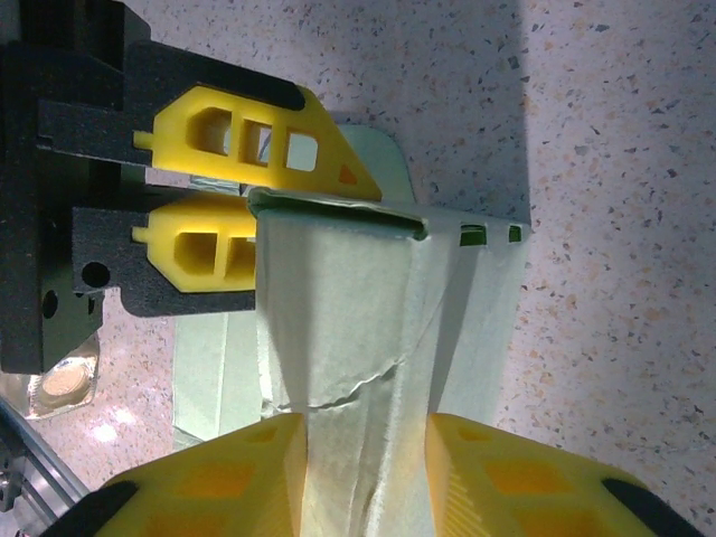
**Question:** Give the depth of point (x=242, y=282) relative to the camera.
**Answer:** 11.3 cm

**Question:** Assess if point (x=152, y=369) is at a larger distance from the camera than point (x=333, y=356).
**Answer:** Yep

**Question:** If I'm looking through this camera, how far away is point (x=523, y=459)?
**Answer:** 7.0 cm

